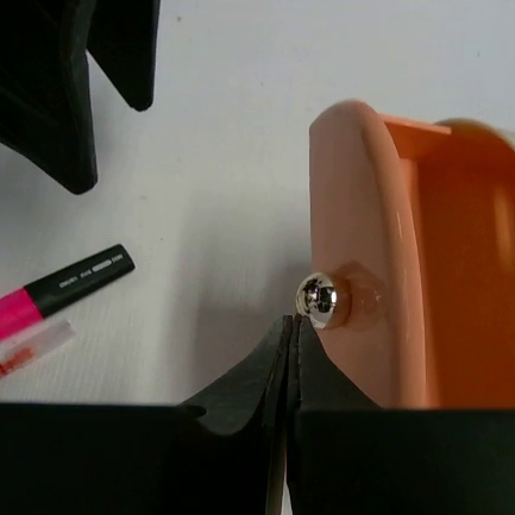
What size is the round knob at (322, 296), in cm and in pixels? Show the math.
True size ≈ 2.1 cm
Edges: (322, 274), (322, 328)
Apparent size = 328 - 274 = 54 px
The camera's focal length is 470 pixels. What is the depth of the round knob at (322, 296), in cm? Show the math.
Distance from the camera = focal length · true size / apparent size = 470 · 2.1 / 54 = 18.3 cm
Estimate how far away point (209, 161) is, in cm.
41.8
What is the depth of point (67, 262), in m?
0.351
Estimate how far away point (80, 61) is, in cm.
17.8
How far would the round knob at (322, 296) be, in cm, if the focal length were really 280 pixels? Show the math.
Distance from the camera = focal length · true size / apparent size = 280 · 2.1 / 54 = 10.9 cm
